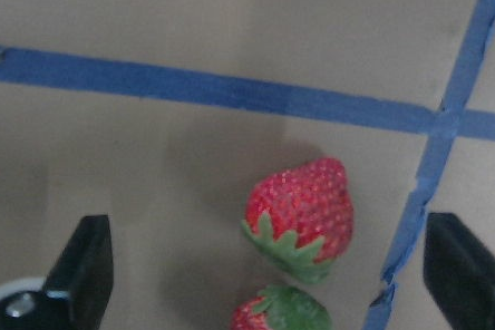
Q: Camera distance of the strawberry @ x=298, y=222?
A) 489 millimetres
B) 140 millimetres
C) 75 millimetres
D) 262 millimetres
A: B)
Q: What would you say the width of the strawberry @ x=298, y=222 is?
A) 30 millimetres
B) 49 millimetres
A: A)
